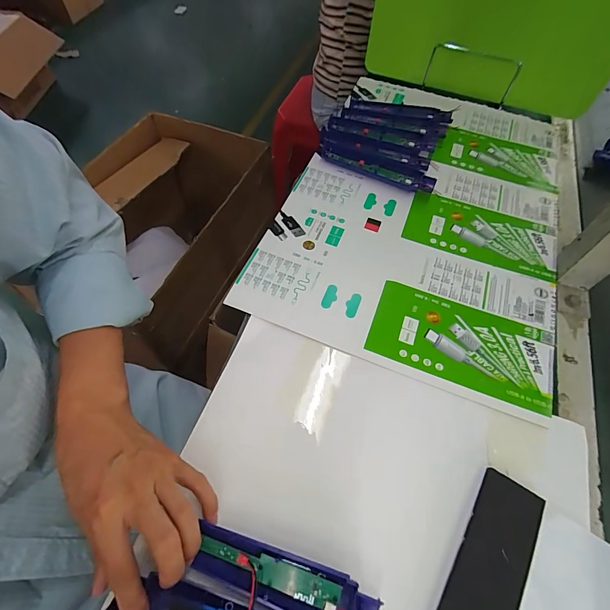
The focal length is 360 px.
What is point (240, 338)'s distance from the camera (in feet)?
1.277

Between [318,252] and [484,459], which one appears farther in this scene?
[318,252]

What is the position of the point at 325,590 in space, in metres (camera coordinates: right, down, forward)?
(0.016, 0.225, 0.279)

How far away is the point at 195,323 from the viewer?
2.755 feet

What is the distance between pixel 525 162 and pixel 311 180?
368 mm

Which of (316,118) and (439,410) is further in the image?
(316,118)

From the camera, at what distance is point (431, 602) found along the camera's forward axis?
0.944 ft

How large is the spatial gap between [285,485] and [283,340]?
143 millimetres

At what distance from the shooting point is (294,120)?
3.481 ft

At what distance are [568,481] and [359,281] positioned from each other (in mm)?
288

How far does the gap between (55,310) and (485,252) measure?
507 millimetres

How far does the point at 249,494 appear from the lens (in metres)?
0.334

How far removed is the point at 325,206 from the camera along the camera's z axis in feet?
1.649

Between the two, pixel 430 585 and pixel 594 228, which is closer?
pixel 430 585

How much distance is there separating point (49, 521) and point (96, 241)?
0.845 feet

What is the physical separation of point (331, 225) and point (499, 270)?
9.04 inches

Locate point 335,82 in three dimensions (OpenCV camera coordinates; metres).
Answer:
(0.078, -0.573, 0.918)

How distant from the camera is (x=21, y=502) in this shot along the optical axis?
0.996ft

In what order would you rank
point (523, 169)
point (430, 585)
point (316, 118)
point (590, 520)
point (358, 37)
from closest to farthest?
1. point (430, 585)
2. point (590, 520)
3. point (523, 169)
4. point (358, 37)
5. point (316, 118)

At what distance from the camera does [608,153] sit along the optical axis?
607 mm

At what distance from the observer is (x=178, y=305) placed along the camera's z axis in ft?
2.605

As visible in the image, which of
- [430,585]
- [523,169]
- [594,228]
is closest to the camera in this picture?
[430,585]

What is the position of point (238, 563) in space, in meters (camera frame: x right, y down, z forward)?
(-0.053, 0.207, 0.285)
